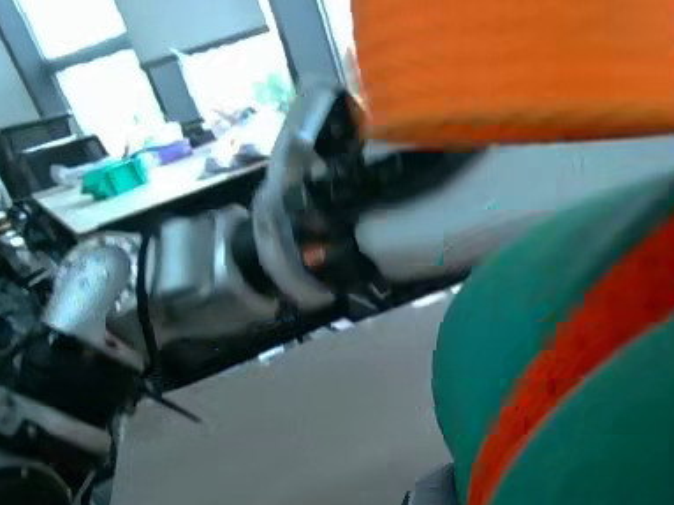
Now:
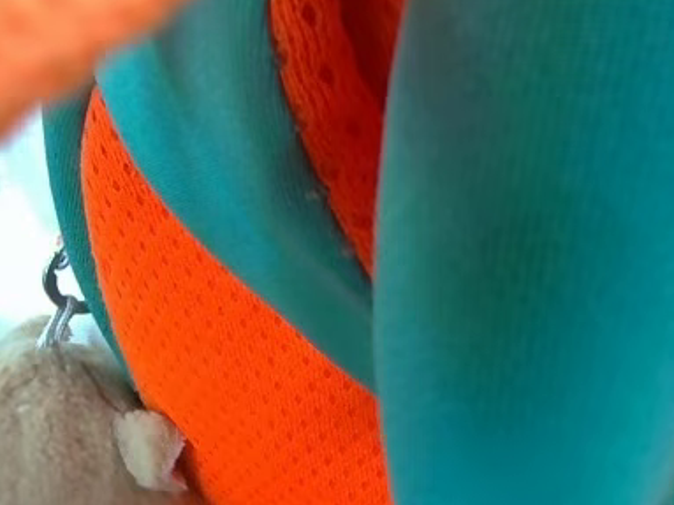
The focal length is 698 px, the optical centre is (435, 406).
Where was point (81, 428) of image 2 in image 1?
out of view
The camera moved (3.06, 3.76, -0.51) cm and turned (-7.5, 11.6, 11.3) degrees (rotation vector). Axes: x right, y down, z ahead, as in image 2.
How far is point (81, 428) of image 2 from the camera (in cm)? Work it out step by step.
In image 1: out of view, so can't triangulate
Depth by eye: about 12.7 cm
